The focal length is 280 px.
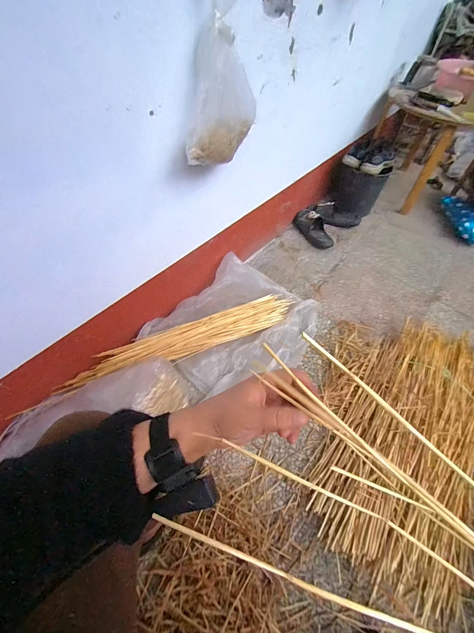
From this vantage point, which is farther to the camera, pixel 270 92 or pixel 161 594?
pixel 270 92

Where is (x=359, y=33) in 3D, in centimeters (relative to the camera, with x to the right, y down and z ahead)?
(44.0, -101.7, 101.9)

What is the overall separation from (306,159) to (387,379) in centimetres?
94.0

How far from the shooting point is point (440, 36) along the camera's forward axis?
5.240 ft

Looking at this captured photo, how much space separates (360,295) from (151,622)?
1.154m

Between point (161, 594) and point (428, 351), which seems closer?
point (161, 594)

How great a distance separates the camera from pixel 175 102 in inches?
23.55

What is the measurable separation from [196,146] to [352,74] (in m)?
0.940

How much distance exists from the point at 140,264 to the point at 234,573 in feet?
2.501

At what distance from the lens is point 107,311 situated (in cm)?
75.4

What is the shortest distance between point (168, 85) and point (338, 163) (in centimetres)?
115.4

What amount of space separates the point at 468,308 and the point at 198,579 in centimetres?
131.1

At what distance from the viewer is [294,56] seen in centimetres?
82.5

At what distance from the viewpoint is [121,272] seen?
739 millimetres

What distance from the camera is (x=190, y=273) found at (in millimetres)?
981

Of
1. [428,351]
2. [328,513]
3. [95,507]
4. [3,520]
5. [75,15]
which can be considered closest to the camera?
[3,520]

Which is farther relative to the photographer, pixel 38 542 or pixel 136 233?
pixel 136 233

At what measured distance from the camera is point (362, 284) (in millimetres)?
1216

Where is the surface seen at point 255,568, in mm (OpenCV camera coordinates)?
(40, 552, 621)

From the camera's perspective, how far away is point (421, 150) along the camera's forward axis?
1881mm

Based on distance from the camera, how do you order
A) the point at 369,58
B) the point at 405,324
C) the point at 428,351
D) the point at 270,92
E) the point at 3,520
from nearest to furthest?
the point at 3,520 → the point at 270,92 → the point at 428,351 → the point at 405,324 → the point at 369,58

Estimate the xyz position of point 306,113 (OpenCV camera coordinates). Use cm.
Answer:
(25.2, -73.5, 102.7)

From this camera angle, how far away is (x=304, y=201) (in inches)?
55.91
